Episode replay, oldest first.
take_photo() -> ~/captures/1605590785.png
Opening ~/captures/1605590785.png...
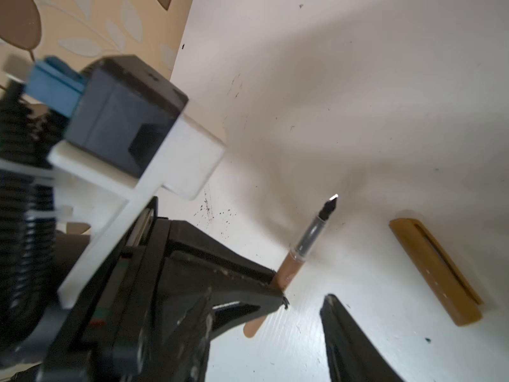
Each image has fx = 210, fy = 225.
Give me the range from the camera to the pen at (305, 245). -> 5.4 in.
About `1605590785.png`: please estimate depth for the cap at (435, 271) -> 4.5 in.
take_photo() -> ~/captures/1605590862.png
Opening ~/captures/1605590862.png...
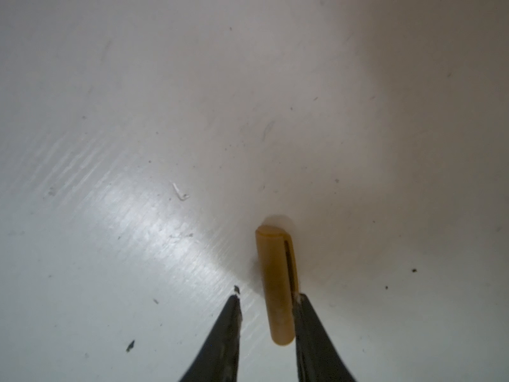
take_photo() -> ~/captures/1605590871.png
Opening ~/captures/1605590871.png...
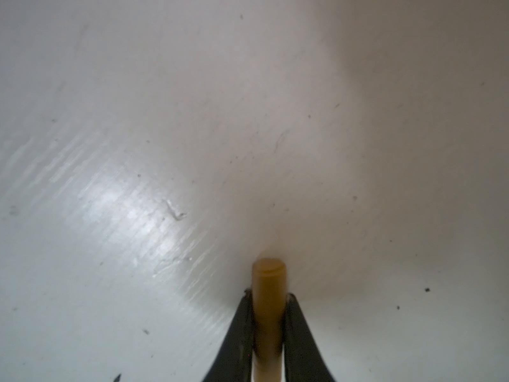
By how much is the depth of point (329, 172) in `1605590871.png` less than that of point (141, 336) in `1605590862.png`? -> 1.3 in.
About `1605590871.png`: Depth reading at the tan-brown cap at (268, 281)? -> 3.2 in.
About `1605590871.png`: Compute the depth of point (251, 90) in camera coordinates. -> 2.8 in.
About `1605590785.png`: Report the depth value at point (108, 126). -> 2.7 in.
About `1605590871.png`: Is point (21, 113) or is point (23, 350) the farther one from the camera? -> Point (23, 350).
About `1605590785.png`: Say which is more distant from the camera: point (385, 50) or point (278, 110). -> Point (278, 110).
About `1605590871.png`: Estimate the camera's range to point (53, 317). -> 3.5 in.
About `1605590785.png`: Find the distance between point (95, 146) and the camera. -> 2.8 in.
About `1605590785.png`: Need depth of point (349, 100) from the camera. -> 7.1 in.
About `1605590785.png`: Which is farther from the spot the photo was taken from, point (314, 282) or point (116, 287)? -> Point (314, 282).
